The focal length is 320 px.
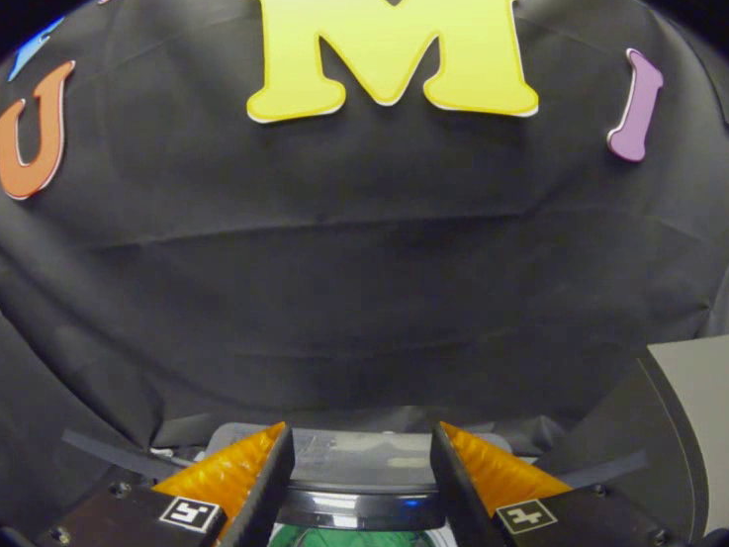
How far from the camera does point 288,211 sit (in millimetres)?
421

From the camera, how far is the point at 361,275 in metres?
0.488

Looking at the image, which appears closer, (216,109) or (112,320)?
(216,109)

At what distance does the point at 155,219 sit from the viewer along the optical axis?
0.405 meters

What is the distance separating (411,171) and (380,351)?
0.376 m

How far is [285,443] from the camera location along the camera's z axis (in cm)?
12.6

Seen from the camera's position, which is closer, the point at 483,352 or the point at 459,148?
the point at 459,148

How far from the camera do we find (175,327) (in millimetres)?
539

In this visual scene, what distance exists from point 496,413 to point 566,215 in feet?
2.009

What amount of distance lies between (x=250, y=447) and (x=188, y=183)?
40.6 centimetres

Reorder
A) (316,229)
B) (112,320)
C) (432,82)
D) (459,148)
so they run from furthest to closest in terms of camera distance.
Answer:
(112,320) → (316,229) → (459,148) → (432,82)

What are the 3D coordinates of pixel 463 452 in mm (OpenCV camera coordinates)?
(43, 87, 111)

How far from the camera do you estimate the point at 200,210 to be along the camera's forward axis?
0.406m

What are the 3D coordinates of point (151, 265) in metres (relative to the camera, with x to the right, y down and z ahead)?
(-0.359, -0.026, 0.451)

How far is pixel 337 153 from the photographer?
1.236 ft

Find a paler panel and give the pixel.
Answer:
(361, 460)

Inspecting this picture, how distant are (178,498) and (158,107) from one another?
1.551 feet

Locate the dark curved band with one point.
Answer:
(361,506)

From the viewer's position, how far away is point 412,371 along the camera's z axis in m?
0.620
